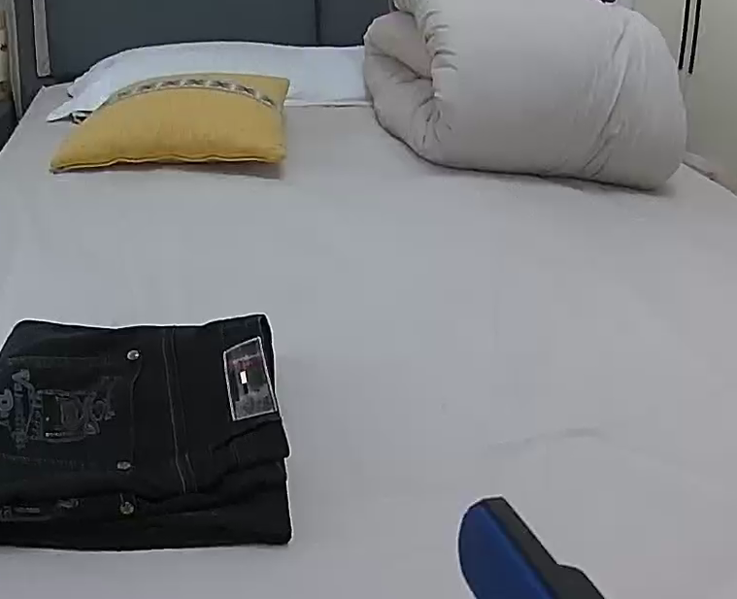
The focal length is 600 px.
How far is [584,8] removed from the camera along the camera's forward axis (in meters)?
1.08

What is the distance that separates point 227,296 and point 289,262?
0.358 feet

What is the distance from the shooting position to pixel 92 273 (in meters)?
0.68

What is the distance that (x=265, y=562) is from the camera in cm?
38.1

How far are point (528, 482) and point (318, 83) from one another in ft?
4.34

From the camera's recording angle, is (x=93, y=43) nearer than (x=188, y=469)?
No

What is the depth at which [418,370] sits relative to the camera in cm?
59.2

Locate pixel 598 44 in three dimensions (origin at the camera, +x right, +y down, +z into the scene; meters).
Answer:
(0.495, -0.505, 1.066)

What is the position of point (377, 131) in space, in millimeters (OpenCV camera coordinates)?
(31, -376, 1308)

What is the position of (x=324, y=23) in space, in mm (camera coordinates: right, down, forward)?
(-103, -928, 1855)

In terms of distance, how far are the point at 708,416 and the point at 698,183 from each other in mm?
1047

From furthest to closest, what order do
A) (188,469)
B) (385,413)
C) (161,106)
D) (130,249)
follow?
(161,106) > (130,249) > (385,413) > (188,469)

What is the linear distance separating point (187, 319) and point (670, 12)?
2.49 metres

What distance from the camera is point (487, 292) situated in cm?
73.8

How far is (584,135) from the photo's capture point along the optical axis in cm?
110.7

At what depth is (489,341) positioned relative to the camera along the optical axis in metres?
0.65

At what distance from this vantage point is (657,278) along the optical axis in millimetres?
853

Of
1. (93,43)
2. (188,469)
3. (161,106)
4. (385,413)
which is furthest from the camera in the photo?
(93,43)

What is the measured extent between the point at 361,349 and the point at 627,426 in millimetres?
290

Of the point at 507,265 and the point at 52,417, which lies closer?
the point at 52,417

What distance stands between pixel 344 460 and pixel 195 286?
1.016ft

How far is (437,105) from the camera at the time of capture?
1.06 m
